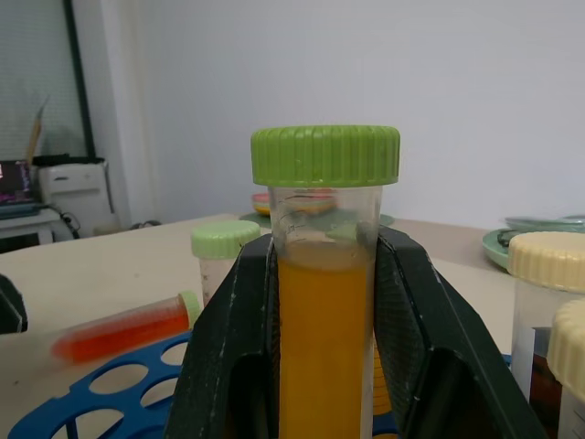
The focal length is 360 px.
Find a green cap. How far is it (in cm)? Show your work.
Pixel: (320, 155)
Edge pixels: (252, 156), (398, 156)
Size in the image = 398 - 252 = 146 px
Real size ~ 3.1 cm
Distance = focal length * real size / size in the image = 360 * 3.1 / 146 = 7.6 cm
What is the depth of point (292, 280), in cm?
8.1
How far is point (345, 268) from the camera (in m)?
0.078
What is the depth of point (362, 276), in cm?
8.0
